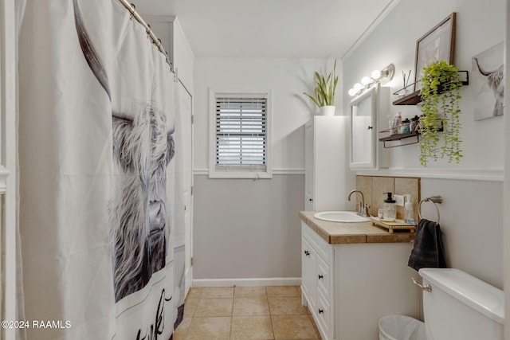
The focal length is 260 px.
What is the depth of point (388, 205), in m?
1.756
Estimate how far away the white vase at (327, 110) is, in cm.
258.0
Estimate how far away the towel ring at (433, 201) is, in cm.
140.7
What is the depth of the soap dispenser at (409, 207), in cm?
161.7
